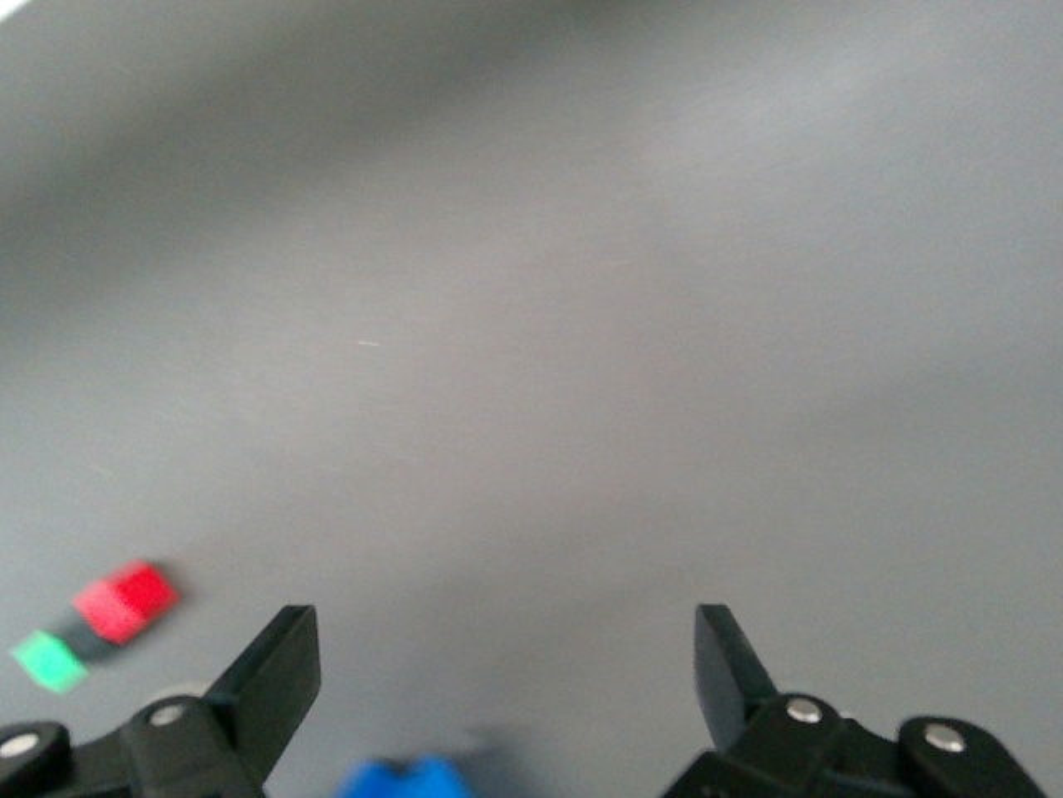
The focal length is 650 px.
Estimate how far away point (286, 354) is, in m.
0.438
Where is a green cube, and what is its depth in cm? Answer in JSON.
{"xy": [42, 655], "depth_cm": 47.6}
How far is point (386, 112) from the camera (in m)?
0.405
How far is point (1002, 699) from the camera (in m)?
0.411
